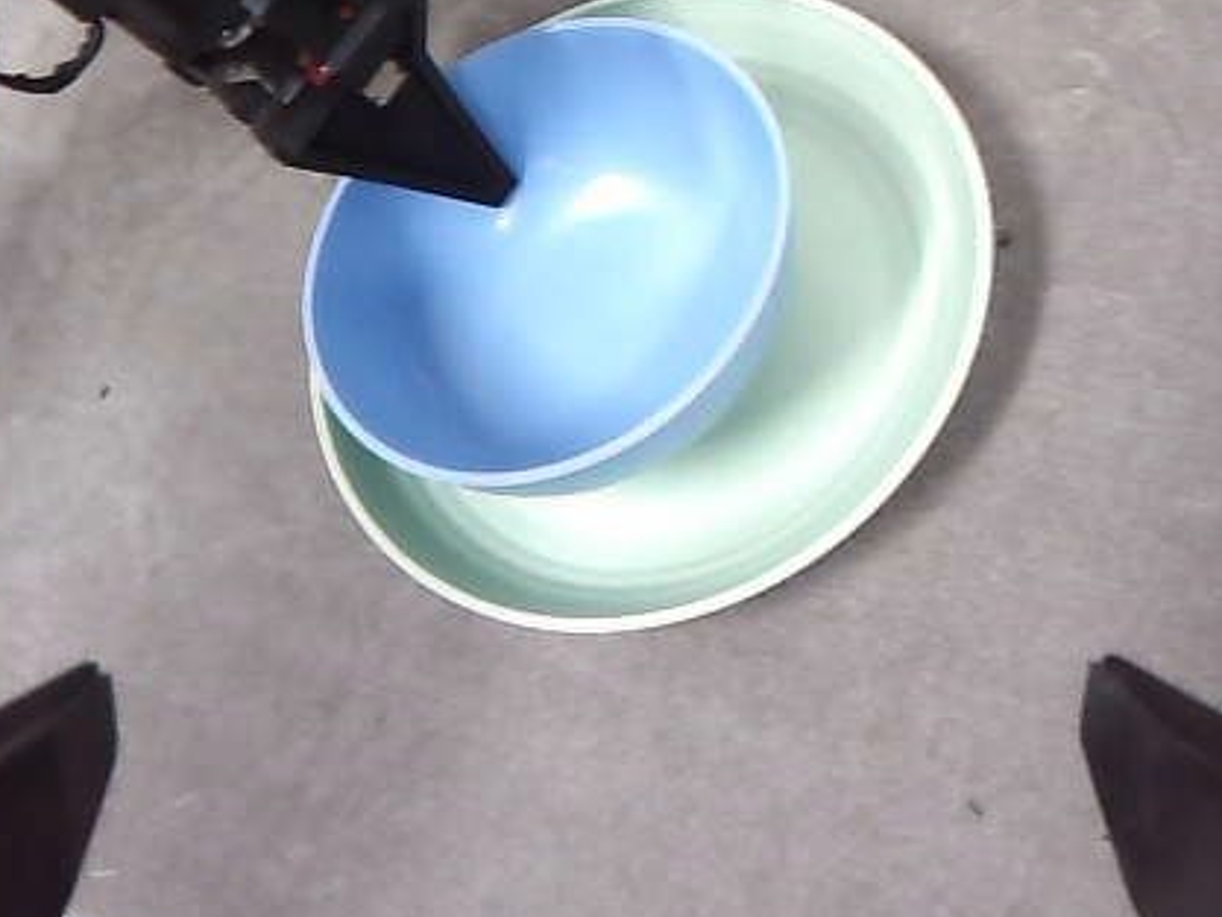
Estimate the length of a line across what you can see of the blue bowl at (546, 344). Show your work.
Actual span ≈ 13.4 cm
Edges: (379, 454), (746, 79)
Apparent span = √((746 - 379)² + (454 - 79)²) = 525 px
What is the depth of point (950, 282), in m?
0.34
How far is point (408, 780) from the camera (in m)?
0.36
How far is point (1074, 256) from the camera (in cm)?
35.0
